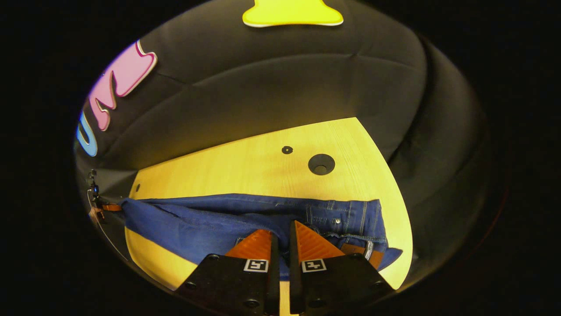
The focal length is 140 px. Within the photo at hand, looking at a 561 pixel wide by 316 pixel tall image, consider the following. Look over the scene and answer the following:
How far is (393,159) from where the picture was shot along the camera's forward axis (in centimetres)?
44.2

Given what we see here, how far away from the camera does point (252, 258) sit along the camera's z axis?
6.8 centimetres
